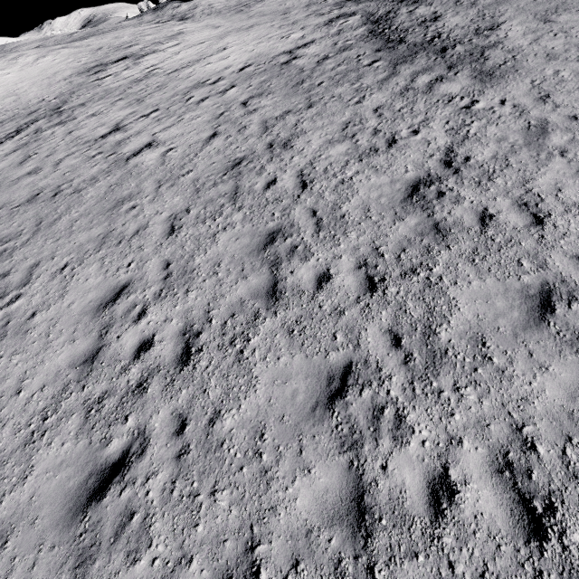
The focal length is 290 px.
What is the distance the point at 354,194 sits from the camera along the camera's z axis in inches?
317

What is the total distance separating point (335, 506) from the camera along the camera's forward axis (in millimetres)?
4016

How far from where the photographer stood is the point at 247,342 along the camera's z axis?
5.85 m

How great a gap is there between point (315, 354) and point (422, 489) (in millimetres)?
2518

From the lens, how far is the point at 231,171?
9.79 m

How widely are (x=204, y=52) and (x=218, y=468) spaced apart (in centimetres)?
2408

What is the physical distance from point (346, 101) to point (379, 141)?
3384mm

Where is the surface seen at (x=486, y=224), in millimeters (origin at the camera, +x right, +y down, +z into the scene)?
(4543, -1493, 6684)

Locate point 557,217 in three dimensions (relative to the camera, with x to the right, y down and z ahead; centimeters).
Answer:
(600, -161, 648)

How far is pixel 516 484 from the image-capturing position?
12.7 feet

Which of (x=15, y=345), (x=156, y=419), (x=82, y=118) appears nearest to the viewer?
(x=156, y=419)

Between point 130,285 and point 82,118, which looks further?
point 82,118

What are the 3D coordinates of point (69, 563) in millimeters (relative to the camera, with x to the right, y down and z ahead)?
(-3127, 3885, 4109)

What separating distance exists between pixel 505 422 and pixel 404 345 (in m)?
1.76

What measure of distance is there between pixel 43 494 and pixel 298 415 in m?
4.35

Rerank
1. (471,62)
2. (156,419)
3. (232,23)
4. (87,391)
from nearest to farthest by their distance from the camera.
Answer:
(156,419), (87,391), (471,62), (232,23)

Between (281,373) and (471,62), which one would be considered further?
(471,62)

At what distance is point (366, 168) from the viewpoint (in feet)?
28.5

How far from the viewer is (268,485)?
429cm

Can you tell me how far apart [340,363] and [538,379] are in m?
3.10

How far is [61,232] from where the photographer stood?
30.1ft

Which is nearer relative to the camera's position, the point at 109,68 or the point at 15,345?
the point at 15,345

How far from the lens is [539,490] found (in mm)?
3811
